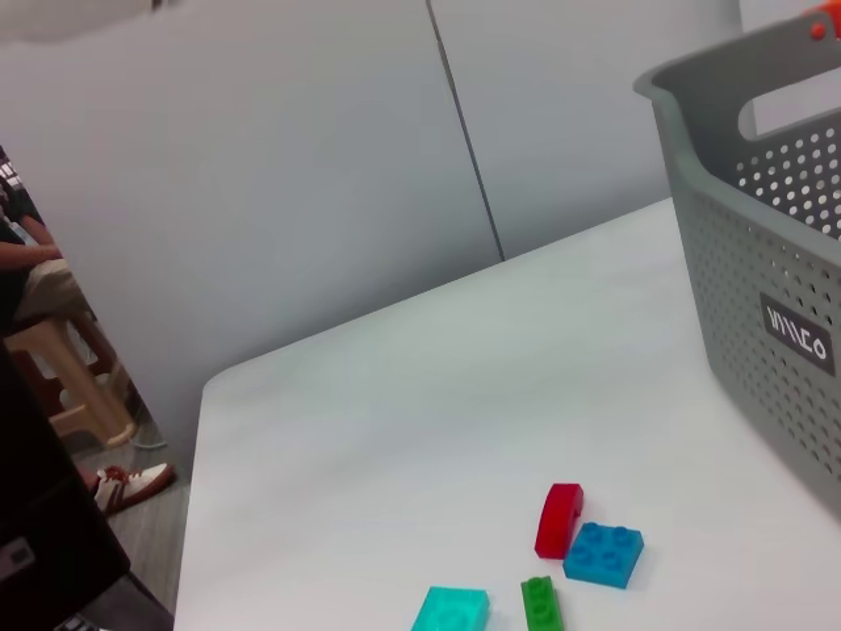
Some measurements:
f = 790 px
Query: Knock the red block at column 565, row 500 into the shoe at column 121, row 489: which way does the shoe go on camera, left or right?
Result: Left
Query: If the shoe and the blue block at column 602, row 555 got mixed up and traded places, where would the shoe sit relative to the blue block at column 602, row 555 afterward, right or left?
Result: Right
